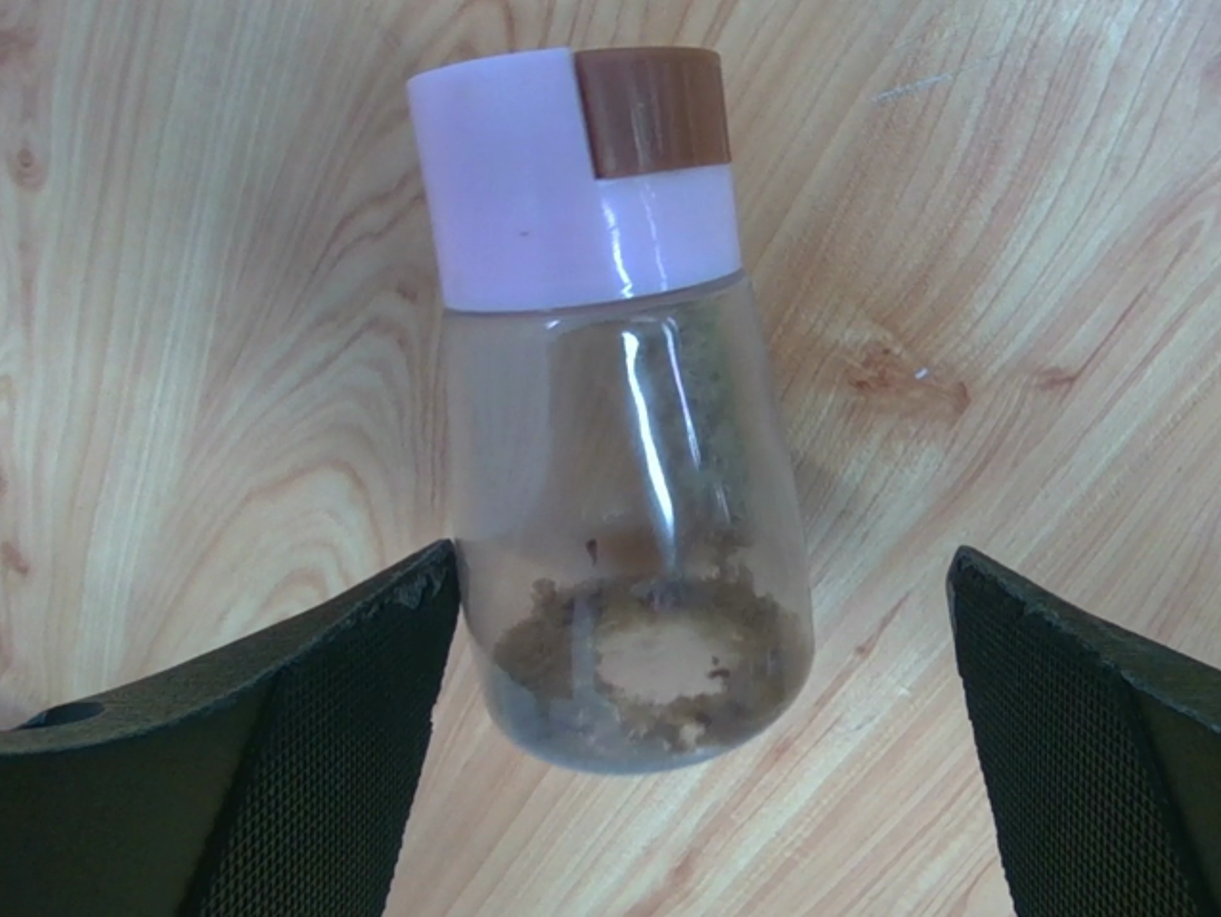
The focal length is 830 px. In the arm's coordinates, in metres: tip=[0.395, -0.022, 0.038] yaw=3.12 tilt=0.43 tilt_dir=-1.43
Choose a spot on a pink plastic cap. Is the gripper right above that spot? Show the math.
Pink plastic cap: pixel (557, 238)
Spot straight below the gripper: (704, 567)
Offset right in the image ≈ -0.019 m
Offset up in the image ≈ 0.061 m
Image right, in the arm's axes = (cos(yaw), sin(yaw)) = (cos(3.12), sin(3.12)) = (-1.000, 0.022)
Image up, in the arm's axes = (-sin(yaw), cos(yaw)) = (-0.022, -1.000)
Move = offset right × image right + offset up × image up = -0.019 × (-1.000, 0.022) + 0.061 × (-0.022, -1.000) = (0.018, -0.061) m
New position = tip + move = (0.395, -0.022) + (0.018, -0.061) = (0.413, -0.083) m
Distance to move = √(0.018² + (-0.061)²) = 0.064 m
Lined up (within 0.02 m)? 0.064 ≥ 0.02, so no
